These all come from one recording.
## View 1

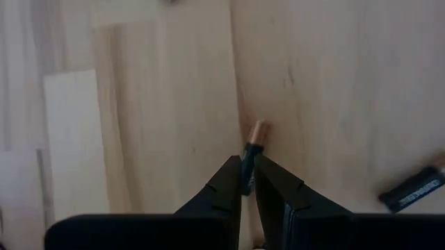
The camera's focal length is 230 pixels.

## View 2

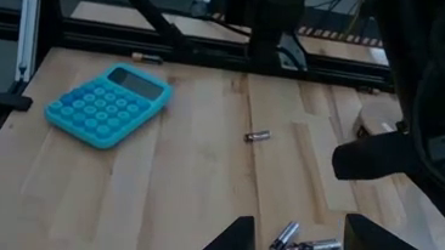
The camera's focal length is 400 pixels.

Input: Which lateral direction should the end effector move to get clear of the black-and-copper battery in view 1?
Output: Left.
